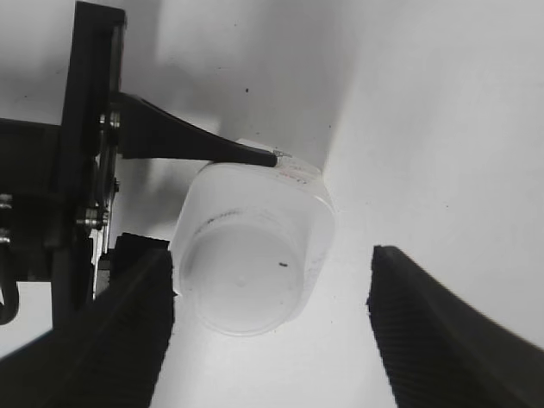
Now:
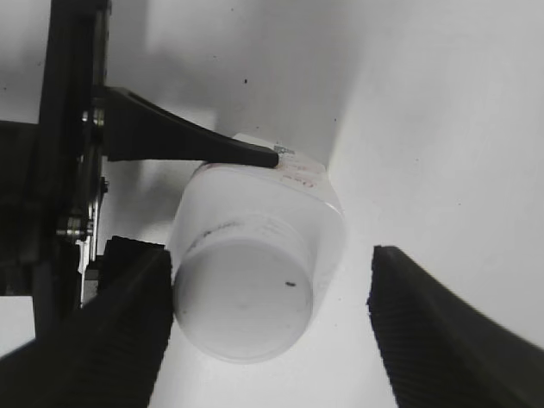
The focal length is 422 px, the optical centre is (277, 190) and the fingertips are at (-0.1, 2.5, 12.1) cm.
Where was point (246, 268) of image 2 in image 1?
[244, 251]
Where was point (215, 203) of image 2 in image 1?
[218, 194]
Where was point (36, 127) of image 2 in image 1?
[59, 128]
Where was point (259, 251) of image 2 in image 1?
[256, 235]
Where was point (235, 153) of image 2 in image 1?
[237, 153]
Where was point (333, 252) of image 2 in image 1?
[322, 242]
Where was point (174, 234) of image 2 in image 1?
[180, 225]
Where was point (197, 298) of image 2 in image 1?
[201, 276]
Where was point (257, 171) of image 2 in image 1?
[256, 168]
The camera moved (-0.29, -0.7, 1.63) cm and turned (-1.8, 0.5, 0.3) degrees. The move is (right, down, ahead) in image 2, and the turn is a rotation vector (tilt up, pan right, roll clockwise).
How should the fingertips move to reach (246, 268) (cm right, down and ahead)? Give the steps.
In image 1: (244, 251)
Lens distortion: small
Corrected for the turn = (244, 251) rotated by (1.8, -0.5, -0.3) degrees = (241, 238)
Shift in y = 238 - 268 = -30 px
Pixels from centre = 238 - 190 = 48 px
Depth = (focal length * move down - pixels from centre * move ahead) / shift = (422 * (-0.7) - 48 * 1.63) / (-30) = (-295.4 - 78.24) / (-30) = -373.64 / (-30) = 12.5 cm
Right of the camera = (x - centre x) * depth / focal length = (246 - 277) * 12.5 / 422 = -0.9 cm
Down from the camera = (y - centre y) * depth / focal length = (268 - 190) * 12.5 / 422 = 2.3 cm
Offset = (right, down, depth) - fingertips = (-0.9, 2.3, 12.5) - (-0.1, 2.5, 12.1) = (-0.8, -0.2, 0.4) cm
Between the fingers? yes
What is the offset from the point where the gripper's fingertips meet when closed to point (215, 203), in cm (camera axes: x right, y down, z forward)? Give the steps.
In image 1: (218, 194)
Lens distortion: small
Corrected for the turn = (218, 194) rotated by (1.8, -0.5, -0.3) degrees = (214, 181)
Shift in y = 181 - 203 = -22 px
Pixels from centre = 181 - 190 = -9 px
Depth = (focal length * move down - pixels from centre * move ahead) / shift = (422 * (-0.7) - (-9) * 1.63) / (-22) = (-295.4 - (-14.67)) / (-22) = -280.73 / (-22) = 12.8 cm
Right of the camera = (x - centre x) * depth / focal length = (215 - 277) * 12.8 / 422 = -1.9 cm
Down from the camera = (y - centre y) * depth / focal length = (203 - 190) * 12.8 / 422 = 0.4 cm
Offset = (right, down, depth) - fingertips = (-1.9, 0.4, 12.8) - (-0.1, 2.5, 12.1) = (-1.8, -2.1, 0.7) cm
Between the fingers? maybe
